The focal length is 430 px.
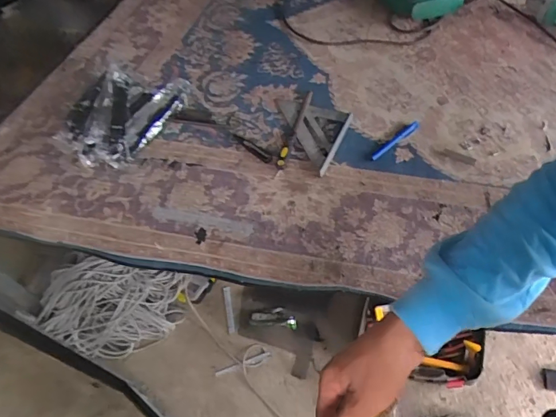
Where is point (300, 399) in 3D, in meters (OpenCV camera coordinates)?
(0.074, 0.569, 1.296)

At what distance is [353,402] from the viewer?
37.9 cm

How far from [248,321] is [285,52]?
89.1 centimetres

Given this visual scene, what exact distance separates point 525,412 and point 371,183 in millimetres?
936

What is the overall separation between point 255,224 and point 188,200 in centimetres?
13.9

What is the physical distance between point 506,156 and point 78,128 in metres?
0.853

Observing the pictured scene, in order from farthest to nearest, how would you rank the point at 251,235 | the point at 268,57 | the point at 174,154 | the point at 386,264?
1. the point at 268,57
2. the point at 174,154
3. the point at 251,235
4. the point at 386,264

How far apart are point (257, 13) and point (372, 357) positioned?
106.8 cm

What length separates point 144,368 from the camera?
146.9 centimetres

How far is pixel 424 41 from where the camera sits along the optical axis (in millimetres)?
1035

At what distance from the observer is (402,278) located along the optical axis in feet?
2.176

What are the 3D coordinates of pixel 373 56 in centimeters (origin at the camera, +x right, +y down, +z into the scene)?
(23.3, -37.2, 101.6)

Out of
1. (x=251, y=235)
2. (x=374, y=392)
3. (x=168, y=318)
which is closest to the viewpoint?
(x=374, y=392)

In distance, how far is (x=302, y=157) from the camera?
0.854 m

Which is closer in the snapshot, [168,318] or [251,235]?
[251,235]

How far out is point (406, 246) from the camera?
69.2 cm

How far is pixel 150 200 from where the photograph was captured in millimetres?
830

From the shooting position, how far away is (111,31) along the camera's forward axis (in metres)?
1.244

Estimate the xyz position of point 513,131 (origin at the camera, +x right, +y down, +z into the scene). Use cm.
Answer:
(49.1, -16.1, 82.6)

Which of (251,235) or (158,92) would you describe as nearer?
(251,235)

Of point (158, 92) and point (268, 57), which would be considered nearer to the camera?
point (158, 92)

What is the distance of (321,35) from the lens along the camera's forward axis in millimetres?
1107

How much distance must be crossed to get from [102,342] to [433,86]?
1.260 m
